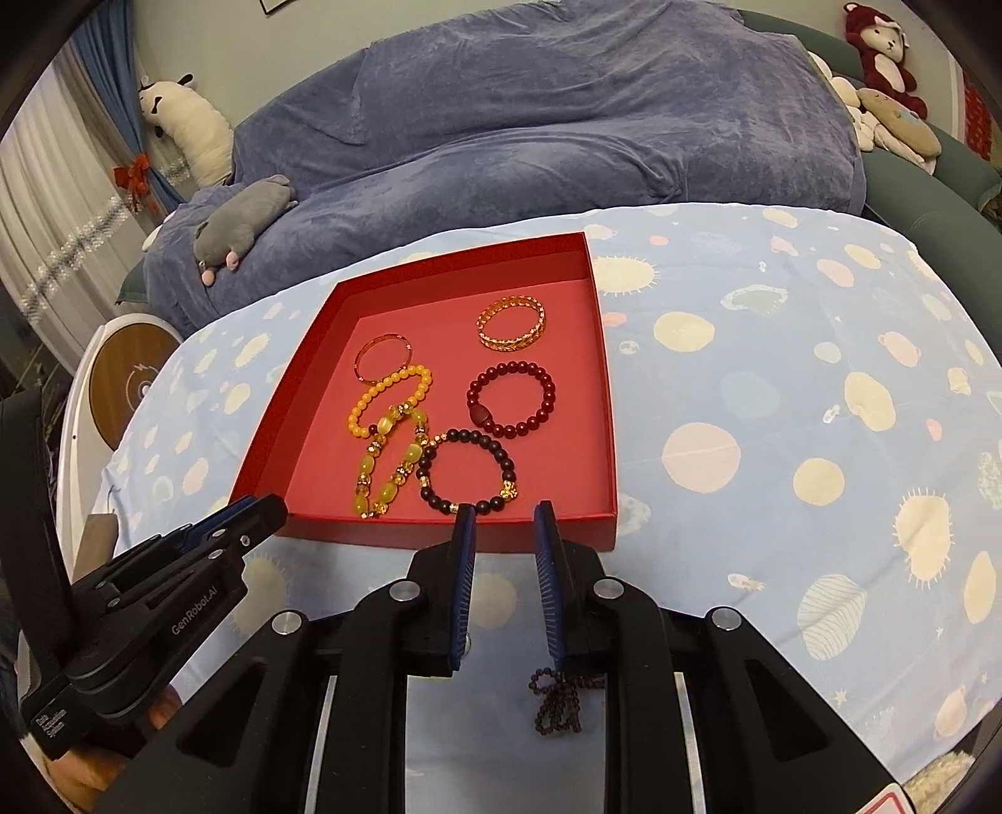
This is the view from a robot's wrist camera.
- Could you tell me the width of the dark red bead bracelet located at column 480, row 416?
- Roughly 5.9 cm
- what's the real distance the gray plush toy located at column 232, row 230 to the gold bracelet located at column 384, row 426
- Roughly 113.2 cm
